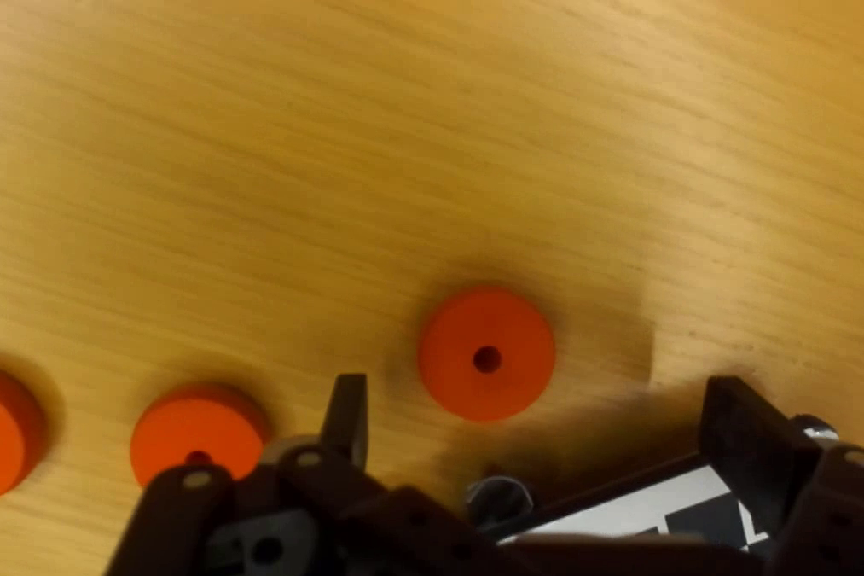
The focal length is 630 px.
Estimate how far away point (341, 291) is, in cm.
16.5
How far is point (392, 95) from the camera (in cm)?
15.2
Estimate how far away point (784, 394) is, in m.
0.182
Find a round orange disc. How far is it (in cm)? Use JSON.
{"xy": [201, 425], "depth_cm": 16.1}
